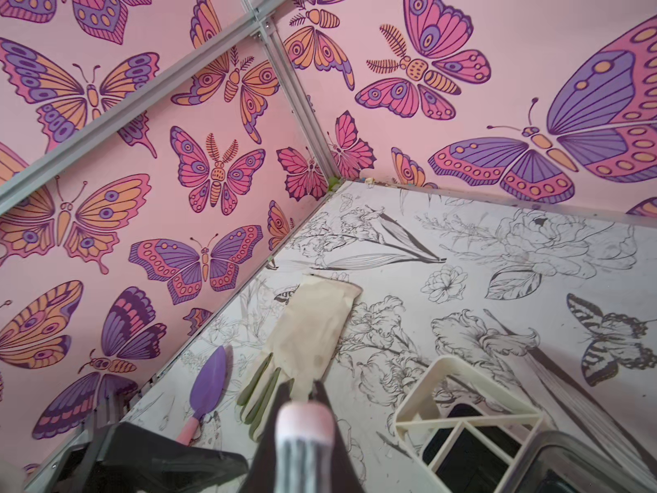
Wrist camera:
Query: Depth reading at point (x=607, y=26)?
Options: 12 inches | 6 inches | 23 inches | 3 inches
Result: 12 inches
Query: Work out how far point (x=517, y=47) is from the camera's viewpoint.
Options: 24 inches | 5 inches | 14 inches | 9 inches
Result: 14 inches
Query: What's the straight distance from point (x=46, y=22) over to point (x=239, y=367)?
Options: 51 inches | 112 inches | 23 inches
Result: 23 inches
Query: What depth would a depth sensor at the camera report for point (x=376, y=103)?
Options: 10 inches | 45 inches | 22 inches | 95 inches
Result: 22 inches
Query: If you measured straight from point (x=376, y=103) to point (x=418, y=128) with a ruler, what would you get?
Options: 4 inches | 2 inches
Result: 4 inches
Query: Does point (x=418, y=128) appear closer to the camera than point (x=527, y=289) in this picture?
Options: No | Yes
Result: No
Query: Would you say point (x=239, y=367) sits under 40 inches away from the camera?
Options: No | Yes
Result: Yes
